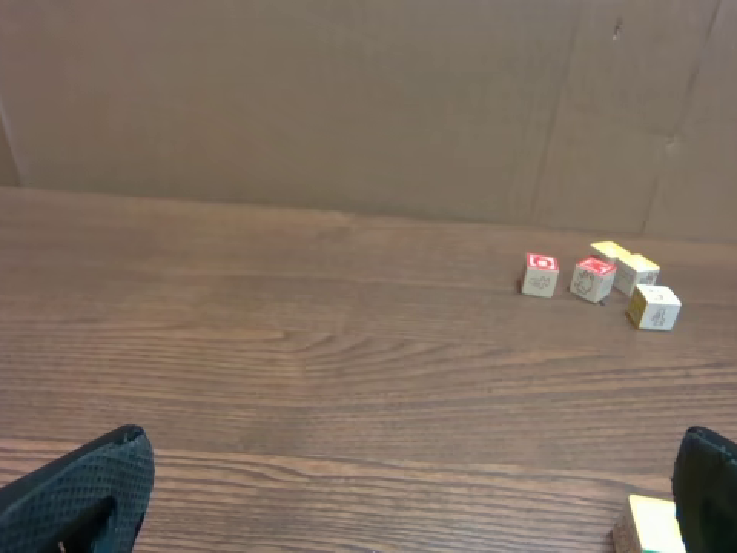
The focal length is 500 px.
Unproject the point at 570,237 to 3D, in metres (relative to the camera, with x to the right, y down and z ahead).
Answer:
(0.246, -0.048, 0.590)

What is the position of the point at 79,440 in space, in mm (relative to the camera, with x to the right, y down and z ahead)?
(-170, 97, 305)

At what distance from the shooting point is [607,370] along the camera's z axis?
377mm

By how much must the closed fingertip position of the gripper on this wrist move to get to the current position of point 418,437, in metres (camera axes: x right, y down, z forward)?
(0.026, 0.068, 0.220)

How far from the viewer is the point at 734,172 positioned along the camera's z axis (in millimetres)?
564

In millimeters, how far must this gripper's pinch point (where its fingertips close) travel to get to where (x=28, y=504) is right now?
57

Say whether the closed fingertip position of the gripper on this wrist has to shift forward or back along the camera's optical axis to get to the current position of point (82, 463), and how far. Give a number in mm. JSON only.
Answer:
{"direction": "back", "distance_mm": 18}

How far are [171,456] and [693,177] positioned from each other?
0.618m

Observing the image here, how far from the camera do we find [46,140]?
24.88 inches

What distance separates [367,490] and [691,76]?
0.546m

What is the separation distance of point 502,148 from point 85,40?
481 mm

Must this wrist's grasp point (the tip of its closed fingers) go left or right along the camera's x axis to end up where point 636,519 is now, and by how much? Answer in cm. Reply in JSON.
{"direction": "right", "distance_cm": 12.5}

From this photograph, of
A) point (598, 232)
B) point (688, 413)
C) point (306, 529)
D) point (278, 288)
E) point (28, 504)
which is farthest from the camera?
point (598, 232)

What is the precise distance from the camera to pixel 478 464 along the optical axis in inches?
11.69

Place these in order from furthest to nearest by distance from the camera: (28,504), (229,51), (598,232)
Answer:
(598,232) → (229,51) → (28,504)

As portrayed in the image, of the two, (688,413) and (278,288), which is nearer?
(688,413)

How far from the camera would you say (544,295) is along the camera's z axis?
1.536 feet

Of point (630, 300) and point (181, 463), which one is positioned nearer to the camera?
point (181, 463)

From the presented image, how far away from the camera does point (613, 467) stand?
0.297m

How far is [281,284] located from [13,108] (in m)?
0.423

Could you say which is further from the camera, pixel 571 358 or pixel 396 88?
pixel 396 88

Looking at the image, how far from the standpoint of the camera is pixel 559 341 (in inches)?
16.08

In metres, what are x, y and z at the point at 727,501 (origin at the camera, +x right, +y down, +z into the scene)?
(0.054, 0.034, 0.070)

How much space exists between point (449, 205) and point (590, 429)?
0.352 meters

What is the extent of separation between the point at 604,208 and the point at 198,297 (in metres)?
0.476

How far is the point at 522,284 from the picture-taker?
0.469m

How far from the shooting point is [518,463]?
29.9cm
